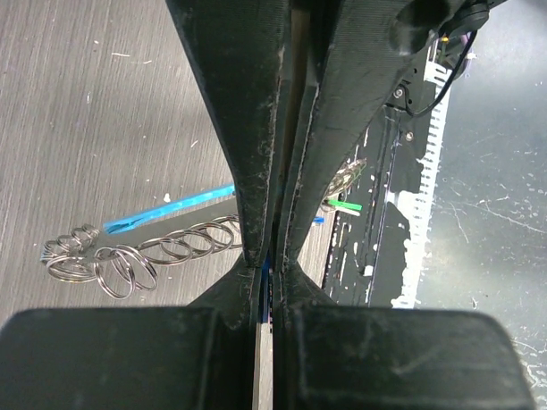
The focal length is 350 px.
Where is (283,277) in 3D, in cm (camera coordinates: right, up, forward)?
(0.3, -2.1, 10.2)

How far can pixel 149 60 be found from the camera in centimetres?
36.3

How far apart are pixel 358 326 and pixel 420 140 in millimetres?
464

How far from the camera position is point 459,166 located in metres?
0.468

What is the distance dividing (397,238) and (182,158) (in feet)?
0.908

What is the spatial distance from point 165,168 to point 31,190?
0.417 feet

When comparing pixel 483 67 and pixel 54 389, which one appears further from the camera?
pixel 483 67

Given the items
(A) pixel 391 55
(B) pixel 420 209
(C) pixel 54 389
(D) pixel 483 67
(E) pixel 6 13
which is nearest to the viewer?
(C) pixel 54 389

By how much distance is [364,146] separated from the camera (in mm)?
430

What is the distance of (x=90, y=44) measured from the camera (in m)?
0.347

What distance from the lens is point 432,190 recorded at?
0.456m

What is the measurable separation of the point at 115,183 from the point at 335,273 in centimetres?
26.5

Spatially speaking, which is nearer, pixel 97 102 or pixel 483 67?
pixel 97 102

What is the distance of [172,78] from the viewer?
0.369 metres

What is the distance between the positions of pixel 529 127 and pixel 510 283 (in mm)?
224

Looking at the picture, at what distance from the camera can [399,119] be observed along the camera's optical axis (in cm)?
44.1

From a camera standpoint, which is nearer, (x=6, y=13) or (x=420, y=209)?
(x=6, y=13)

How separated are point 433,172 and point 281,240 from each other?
0.413 meters

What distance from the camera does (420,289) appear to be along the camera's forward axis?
0.449m

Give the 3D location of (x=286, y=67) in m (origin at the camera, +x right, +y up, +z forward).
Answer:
(0.002, 0.023, 0.060)

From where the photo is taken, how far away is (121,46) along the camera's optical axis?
1.164ft

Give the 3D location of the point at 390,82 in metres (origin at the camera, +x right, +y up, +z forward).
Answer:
(0.021, 0.022, 0.062)

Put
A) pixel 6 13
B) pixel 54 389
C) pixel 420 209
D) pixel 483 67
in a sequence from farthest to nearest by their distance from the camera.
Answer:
pixel 483 67, pixel 420 209, pixel 6 13, pixel 54 389
